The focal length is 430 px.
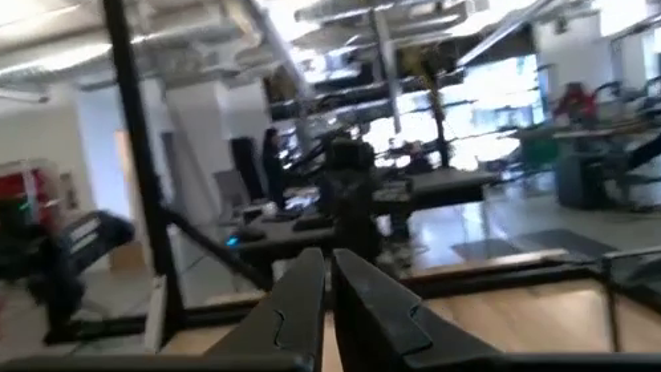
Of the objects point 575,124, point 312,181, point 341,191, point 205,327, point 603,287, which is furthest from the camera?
point 575,124

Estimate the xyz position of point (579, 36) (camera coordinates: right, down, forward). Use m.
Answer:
(2.579, -1.555, 4.745)

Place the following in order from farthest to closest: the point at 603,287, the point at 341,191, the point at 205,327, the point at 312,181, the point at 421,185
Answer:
the point at 421,185
the point at 205,327
the point at 603,287
the point at 312,181
the point at 341,191

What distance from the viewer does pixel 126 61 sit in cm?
73.8

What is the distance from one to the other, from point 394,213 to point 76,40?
4697 millimetres

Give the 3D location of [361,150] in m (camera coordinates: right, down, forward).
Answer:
(0.042, -0.049, 0.620)

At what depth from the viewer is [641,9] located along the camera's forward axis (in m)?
4.587

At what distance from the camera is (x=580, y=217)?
13.928ft

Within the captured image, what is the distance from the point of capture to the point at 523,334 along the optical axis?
0.592m

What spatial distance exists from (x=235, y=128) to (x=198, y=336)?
4.280 m

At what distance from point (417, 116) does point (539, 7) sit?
5.292 ft

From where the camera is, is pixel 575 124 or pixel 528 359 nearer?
pixel 528 359

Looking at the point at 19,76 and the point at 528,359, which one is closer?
the point at 528,359

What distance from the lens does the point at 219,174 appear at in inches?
177.43

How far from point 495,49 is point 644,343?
494.4 cm

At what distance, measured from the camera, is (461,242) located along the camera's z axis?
3671mm

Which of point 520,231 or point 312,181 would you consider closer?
point 312,181

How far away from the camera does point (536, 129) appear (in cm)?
487.6

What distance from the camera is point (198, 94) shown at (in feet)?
15.669

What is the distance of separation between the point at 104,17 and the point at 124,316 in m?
0.576

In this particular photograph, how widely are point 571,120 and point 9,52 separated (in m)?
5.845

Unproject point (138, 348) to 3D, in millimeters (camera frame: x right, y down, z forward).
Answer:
(-337, 286, 725)

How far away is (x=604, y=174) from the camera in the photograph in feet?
14.132
